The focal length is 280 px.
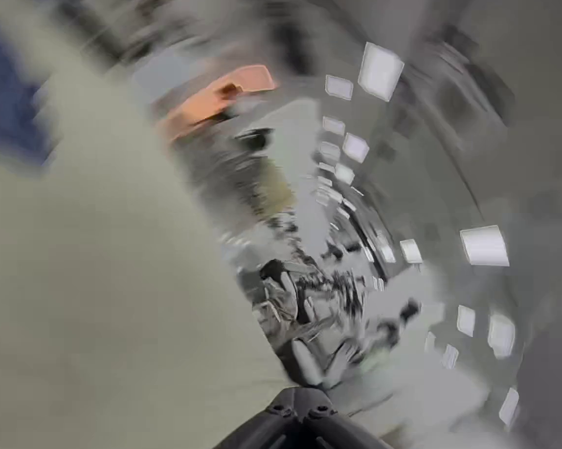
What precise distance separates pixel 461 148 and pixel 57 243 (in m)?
4.036

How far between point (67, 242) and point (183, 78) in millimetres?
2982

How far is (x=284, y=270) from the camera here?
13.216 feet

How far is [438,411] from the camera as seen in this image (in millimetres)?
2125

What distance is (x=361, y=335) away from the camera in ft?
7.916

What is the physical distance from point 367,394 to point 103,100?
13.461 feet

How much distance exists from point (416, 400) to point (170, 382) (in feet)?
10.805

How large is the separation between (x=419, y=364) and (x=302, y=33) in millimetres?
8049

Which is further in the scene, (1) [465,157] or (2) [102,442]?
(1) [465,157]

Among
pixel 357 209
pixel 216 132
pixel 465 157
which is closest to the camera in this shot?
pixel 465 157

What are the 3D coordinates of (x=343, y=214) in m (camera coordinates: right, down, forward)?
(1.962, -0.353, 8.663)

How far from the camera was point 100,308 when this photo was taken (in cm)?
34.1

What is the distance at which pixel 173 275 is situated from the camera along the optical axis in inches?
24.83

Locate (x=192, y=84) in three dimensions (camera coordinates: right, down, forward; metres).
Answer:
(-2.595, -4.226, 7.474)

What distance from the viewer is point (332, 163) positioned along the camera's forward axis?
27.932 feet

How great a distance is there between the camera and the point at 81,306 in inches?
12.14

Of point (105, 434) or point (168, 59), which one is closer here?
point (105, 434)

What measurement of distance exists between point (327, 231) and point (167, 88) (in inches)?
266.03

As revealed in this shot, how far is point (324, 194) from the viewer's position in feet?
28.337

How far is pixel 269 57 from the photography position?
7.391m

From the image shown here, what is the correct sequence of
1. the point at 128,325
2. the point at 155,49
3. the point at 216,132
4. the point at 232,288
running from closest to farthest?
the point at 128,325 → the point at 232,288 → the point at 155,49 → the point at 216,132

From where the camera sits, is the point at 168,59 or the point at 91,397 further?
the point at 168,59

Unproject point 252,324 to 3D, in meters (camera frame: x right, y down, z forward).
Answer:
(-0.119, 0.403, 1.075)
